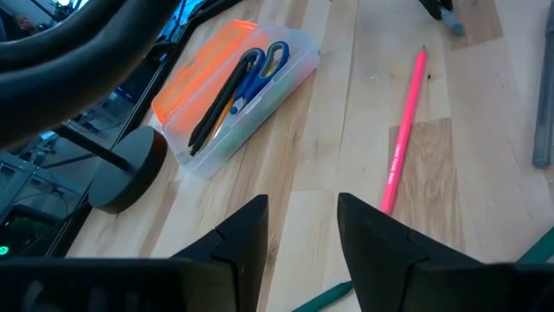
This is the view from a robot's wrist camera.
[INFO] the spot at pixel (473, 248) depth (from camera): 166 mm
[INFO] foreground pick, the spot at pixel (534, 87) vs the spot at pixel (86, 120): the spot at pixel (534, 87)
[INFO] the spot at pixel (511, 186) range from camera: 172 mm
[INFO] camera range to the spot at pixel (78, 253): 422 mm
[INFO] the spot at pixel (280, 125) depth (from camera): 327 mm
